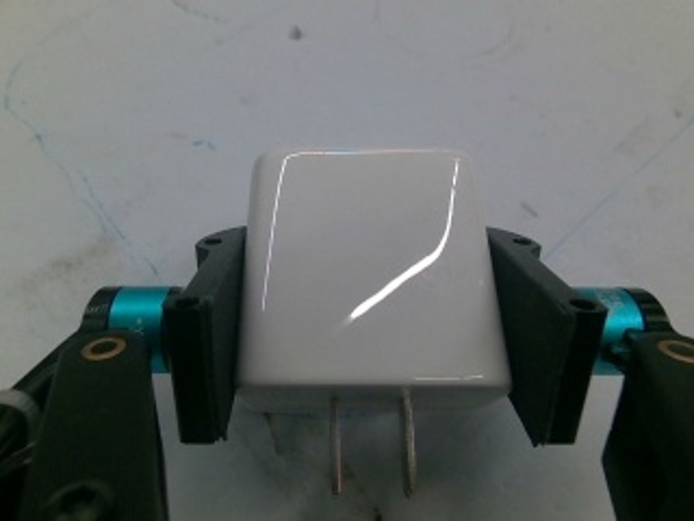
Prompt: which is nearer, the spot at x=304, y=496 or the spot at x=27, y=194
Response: spot at x=304, y=496

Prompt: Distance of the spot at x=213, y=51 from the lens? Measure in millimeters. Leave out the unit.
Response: 163

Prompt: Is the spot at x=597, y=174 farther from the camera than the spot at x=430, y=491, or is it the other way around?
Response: spot at x=597, y=174

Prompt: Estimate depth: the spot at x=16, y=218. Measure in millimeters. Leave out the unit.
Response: 127

